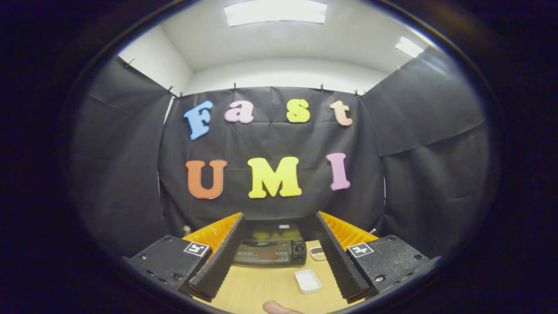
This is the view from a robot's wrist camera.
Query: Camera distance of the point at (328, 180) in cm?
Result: Approx. 92.8 cm
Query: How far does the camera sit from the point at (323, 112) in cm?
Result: Approx. 111.0 cm
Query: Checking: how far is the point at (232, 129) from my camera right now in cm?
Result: Approx. 96.9 cm
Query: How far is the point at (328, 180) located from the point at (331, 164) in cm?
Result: Approx. 13.1 cm
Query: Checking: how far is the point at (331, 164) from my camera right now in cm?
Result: Approx. 96.1 cm
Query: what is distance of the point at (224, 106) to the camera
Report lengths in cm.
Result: Approx. 101.0 cm
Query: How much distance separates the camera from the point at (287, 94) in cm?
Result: Approx. 111.9 cm
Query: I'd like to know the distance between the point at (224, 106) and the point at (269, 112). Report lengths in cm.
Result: Approx. 38.8 cm
